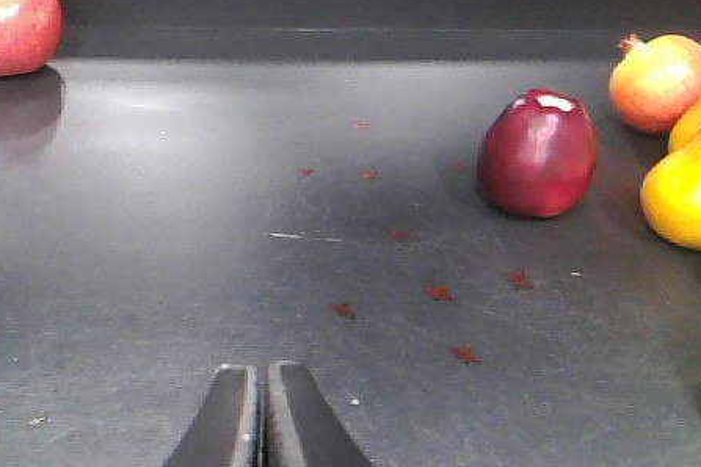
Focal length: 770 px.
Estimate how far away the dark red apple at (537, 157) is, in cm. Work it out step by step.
True span: about 8.5 cm
Opposite edges: (519, 214), (559, 95)
Span in pixels = sqrt((559 - 519)^2 + (214 - 95)^2) = 126 px
Depth = focal length * true span / span in pixels = 770 * 8.5 / 126 = 51.9 cm
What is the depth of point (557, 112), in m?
0.515
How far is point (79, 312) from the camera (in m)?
0.463
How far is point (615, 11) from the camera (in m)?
0.831
